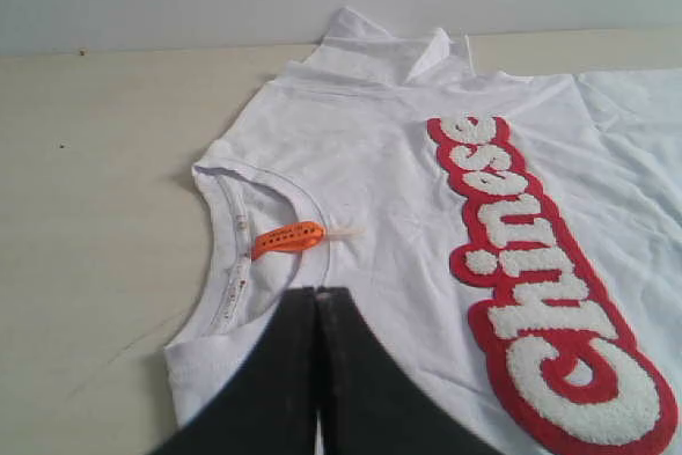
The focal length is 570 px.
Operator: Pick the one closer to the gripper's fingertips: the white cloth @ <332, 146> or the red logo @ <570, 374>?
Robot: red logo
Operator: Find the orange neck tag @ <292, 239> in the image. Is the red logo @ <570, 374> to the right or left of it?
Robot: right
Operator: In the wrist camera image, which vertical direction is the red logo @ <570, 374> from the orange neck tag @ <292, 239>? Reply with down or up.
Robot: down
